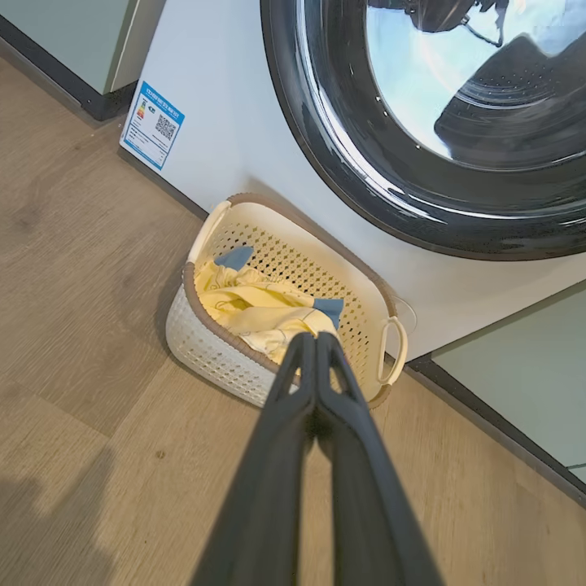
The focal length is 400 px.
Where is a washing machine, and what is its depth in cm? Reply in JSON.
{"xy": [500, 137], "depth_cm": 42.7}
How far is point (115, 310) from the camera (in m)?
0.505
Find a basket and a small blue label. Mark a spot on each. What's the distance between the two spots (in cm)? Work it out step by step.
Basket: at (297, 257), depth: about 59.8 cm
Small blue label: at (156, 119), depth: about 54.5 cm
Difference across the image: about 27.0 cm
Depth difference = 59.8 - 54.5 = 5.3 cm
Straight-line distance = sqrt(difference across the image^2 + depth difference^2) = sqrt(27.0^2 + 5.3^2) = 27.5 cm
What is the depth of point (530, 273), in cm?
51.4
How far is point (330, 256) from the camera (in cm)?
58.9
